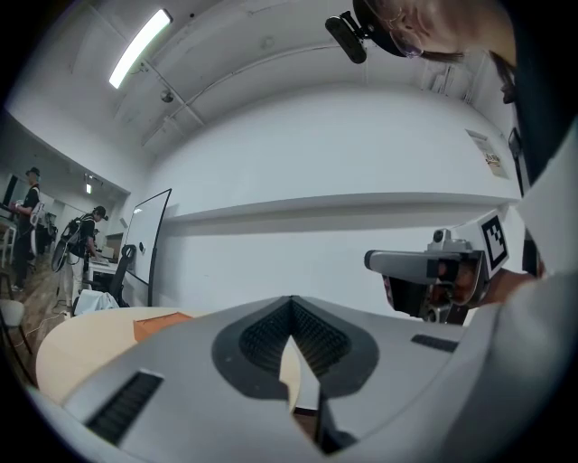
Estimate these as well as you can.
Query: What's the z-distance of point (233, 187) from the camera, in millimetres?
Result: 952 millimetres.
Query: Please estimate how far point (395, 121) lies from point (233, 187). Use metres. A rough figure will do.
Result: 1.40 metres.
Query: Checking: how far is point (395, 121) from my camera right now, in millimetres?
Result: 759 millimetres.
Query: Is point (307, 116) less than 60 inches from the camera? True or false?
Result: True.
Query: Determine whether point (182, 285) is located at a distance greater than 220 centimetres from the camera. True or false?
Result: False.
